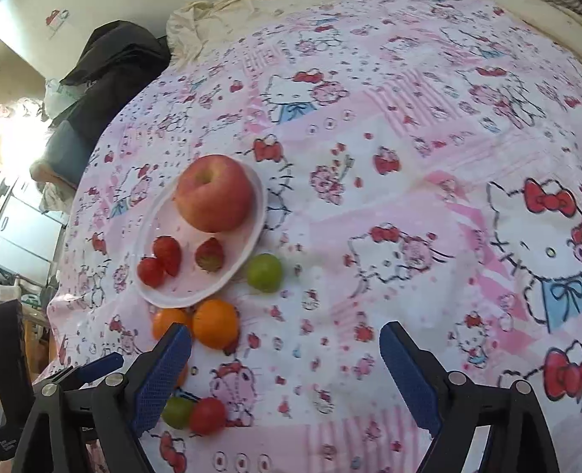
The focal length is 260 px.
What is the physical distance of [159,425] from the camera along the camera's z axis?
18.5 centimetres

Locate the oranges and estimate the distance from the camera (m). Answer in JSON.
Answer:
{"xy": [215, 323], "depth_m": 0.203}

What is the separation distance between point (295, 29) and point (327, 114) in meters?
0.375

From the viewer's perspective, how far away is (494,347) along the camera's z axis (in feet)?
0.399

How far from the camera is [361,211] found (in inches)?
8.72

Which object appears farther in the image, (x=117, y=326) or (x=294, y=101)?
(x=294, y=101)

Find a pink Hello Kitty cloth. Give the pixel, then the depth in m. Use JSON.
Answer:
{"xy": [422, 184], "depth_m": 0.202}

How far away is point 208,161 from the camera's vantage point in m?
0.257

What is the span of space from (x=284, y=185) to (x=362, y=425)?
234 millimetres

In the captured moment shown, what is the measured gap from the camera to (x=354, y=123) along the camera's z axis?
0.260 metres

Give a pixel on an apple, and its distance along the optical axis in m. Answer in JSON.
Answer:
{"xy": [214, 192], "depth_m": 0.239}

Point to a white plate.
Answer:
(249, 231)

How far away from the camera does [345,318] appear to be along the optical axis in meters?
0.180

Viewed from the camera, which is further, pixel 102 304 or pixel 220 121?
pixel 220 121

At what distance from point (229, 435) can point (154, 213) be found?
29.6 cm

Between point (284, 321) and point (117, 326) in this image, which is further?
point (117, 326)

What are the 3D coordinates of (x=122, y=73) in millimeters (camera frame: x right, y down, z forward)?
(-700, -706, 775)

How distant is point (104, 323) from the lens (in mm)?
273

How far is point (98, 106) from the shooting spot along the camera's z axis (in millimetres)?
614

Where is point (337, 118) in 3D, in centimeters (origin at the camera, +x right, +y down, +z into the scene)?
(5.4, -13.6, 27.5)
